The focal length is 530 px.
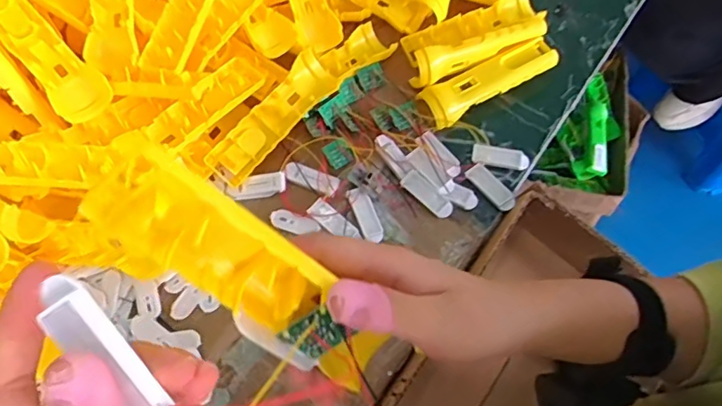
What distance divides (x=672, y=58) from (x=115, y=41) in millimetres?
1335

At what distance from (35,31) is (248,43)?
0.638ft

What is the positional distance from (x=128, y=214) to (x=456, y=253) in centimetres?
36.1

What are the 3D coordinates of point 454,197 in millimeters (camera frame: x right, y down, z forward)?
(95, -5, 546)

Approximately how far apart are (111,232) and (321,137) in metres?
0.359

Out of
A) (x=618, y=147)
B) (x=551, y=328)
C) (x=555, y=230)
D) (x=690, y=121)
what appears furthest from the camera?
(x=690, y=121)

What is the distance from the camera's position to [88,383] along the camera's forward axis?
0.158m

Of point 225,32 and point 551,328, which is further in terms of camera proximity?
point 225,32

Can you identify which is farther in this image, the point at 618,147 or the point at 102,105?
the point at 618,147

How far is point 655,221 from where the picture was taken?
1.604 metres

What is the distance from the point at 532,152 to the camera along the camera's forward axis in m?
0.573

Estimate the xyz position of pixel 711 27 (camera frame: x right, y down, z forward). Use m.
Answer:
(0.776, -0.389, 1.186)

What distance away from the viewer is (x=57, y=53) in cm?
49.5

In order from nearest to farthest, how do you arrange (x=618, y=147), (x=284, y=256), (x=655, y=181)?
(x=284, y=256) < (x=618, y=147) < (x=655, y=181)

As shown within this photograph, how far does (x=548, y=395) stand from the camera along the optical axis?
0.348 meters

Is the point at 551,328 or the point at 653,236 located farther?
the point at 653,236

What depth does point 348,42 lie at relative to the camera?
2.089 ft

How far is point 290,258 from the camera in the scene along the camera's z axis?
221 mm

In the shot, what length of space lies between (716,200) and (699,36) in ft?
1.867

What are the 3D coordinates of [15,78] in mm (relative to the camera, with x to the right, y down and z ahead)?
(-314, -113, 486)

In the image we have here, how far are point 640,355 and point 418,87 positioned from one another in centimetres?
37.3

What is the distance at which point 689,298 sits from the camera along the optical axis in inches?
13.20

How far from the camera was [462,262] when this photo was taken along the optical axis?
0.512m
